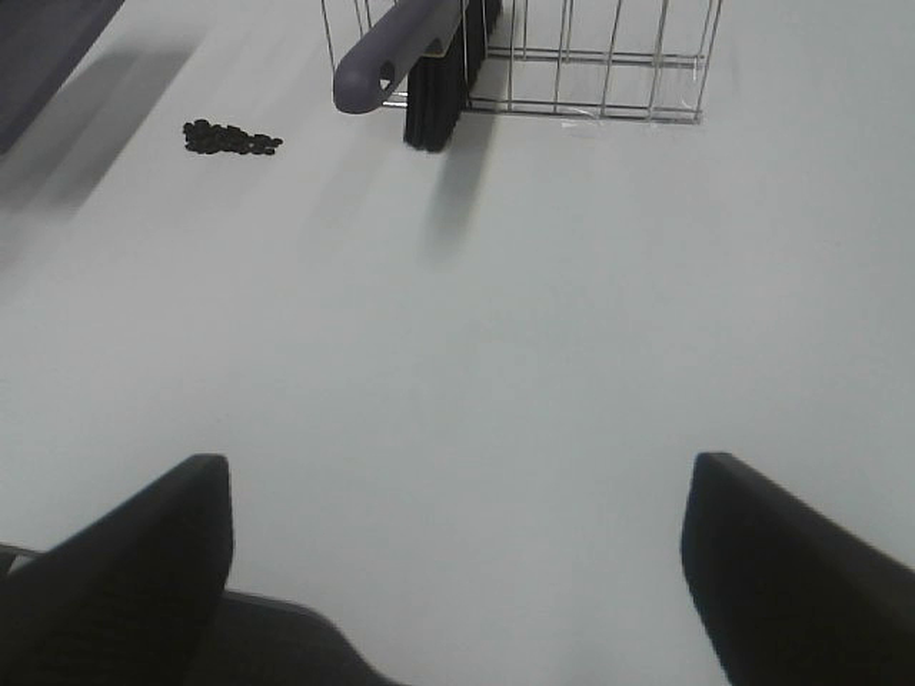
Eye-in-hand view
fingertip distance (the brush handle) (millimetres): 375
